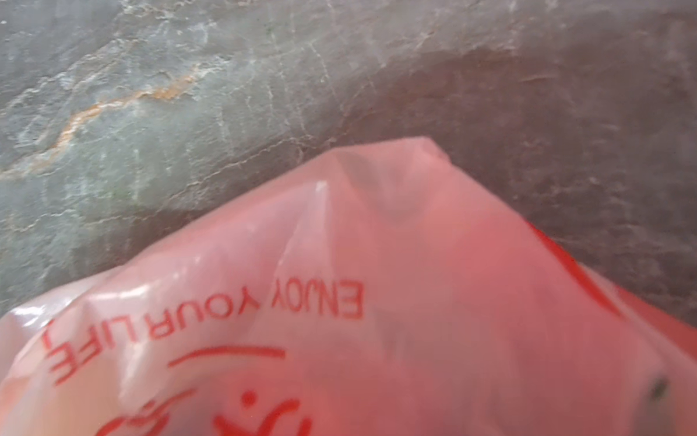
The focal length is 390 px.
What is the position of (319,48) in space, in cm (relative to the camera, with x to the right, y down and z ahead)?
(-1.2, -6.4, 15.3)

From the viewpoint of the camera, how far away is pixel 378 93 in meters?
0.145

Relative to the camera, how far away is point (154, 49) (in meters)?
0.176

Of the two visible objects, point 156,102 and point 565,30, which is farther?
point 156,102

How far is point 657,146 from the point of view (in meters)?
0.120

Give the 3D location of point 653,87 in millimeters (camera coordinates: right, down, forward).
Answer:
(93, -38, 121)

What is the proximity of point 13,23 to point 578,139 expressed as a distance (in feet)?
0.942

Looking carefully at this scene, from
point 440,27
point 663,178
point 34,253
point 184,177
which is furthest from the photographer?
point 34,253

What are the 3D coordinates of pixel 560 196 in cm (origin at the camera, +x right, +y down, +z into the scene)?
(6.7, -0.7, 12.7)

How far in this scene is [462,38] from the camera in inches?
5.43

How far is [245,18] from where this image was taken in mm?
164

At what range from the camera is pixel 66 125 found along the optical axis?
18.8cm

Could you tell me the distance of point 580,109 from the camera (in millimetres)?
127

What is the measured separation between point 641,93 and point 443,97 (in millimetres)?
59

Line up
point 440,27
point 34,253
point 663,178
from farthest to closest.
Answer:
point 34,253
point 440,27
point 663,178

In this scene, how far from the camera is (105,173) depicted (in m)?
0.178

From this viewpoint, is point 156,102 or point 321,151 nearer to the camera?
point 321,151

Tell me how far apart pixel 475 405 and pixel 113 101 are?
7.47 inches

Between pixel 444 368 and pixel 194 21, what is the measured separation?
16.8cm

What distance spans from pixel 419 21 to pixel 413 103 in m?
0.030

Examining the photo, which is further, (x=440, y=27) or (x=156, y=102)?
(x=156, y=102)

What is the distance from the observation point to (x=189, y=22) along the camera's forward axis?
172mm

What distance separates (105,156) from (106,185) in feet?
0.043
